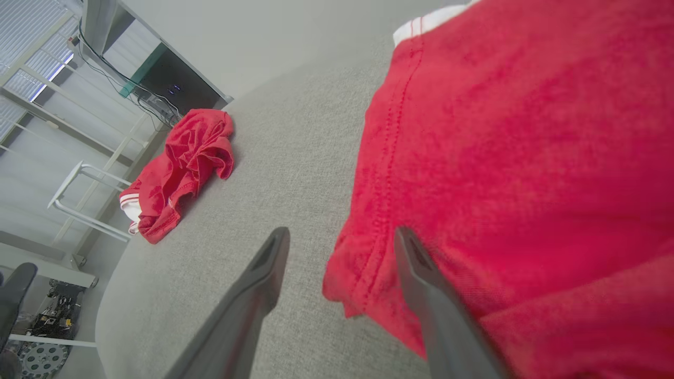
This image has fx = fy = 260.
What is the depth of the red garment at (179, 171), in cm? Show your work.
Physical size ≈ 15.9 cm
Endpoints: (141, 209), (231, 122)
Size in the image = sqrt((231 - 141)^2 + (209 - 122)^2) = 125 px
Distance = focal length * physical size / size in the image = 260 * 15.9 / 125 = 33.1 cm
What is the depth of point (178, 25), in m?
0.758
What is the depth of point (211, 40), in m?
0.774
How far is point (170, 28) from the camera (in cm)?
77.6
